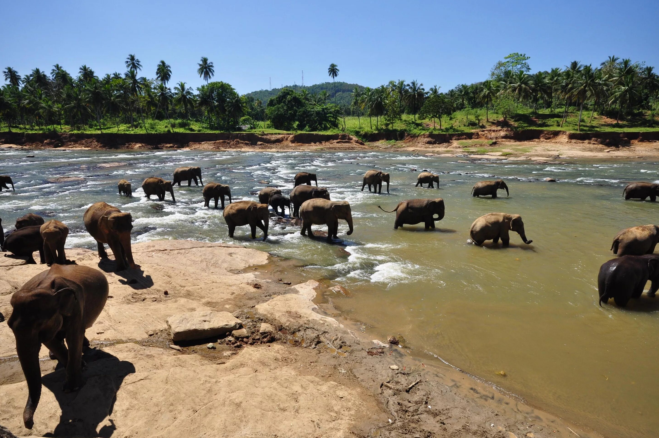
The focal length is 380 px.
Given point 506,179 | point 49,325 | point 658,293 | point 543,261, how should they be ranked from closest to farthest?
point 49,325, point 658,293, point 543,261, point 506,179

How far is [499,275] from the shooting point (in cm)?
1003

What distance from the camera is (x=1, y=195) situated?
23.7 meters

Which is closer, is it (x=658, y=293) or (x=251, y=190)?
(x=658, y=293)

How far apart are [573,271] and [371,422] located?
851 cm

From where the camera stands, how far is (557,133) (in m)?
55.5

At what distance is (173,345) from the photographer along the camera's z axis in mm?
5956

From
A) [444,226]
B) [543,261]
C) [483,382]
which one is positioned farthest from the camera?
[444,226]

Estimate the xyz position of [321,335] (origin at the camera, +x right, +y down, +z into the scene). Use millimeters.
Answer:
(-130, 2023, 6611)

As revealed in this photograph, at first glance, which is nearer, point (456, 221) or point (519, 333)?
point (519, 333)

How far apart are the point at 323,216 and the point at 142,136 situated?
64311mm

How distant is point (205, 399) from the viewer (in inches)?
178

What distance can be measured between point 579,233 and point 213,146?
61322 mm

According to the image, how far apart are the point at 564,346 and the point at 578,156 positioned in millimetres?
49342

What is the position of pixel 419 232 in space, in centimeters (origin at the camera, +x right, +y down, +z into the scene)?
(349, 52, 1465)

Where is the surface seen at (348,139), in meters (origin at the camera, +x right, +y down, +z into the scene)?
(3.50, -14.56, 69.15)

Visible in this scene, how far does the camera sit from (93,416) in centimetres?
405

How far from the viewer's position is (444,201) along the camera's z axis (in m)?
22.1

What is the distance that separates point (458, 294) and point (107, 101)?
83.8 meters

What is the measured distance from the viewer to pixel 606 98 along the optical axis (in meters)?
63.3

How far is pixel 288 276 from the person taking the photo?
32.2ft

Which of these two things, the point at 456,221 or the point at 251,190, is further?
the point at 251,190

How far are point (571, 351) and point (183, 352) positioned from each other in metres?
6.42
